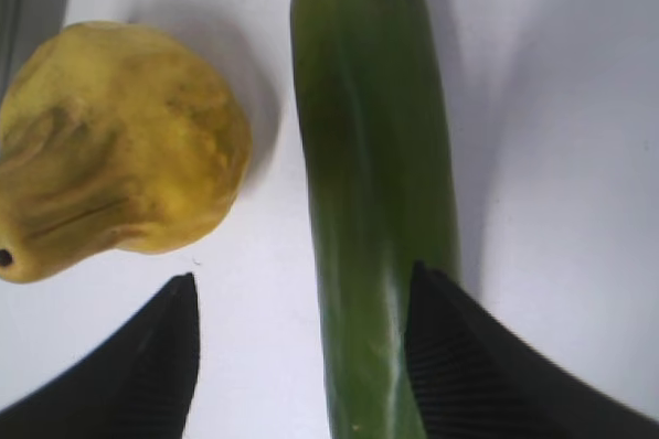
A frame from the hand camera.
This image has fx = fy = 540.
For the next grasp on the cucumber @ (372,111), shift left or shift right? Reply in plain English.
The lateral correction needed for the cucumber @ (372,111) is to the right.
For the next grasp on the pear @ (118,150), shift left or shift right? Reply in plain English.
The lateral correction needed for the pear @ (118,150) is to the left.
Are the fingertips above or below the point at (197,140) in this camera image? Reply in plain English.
The fingertips appear below the point at (197,140) in the camera image.
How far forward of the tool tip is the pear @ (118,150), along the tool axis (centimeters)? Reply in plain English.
The approach depth from the fingertips to the pear @ (118,150) is about 3 cm.
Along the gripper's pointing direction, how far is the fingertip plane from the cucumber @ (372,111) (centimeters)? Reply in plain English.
The forward distance from the fingertips along the gripper's pointing direction to the cucumber @ (372,111) is 3 cm.
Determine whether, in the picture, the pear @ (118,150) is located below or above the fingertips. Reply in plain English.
In the picture, the pear @ (118,150) is above the fingertips.
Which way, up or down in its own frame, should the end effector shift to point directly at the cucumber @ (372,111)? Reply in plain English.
In the tool frame, the vertical direction toward the cucumber @ (372,111) is up.
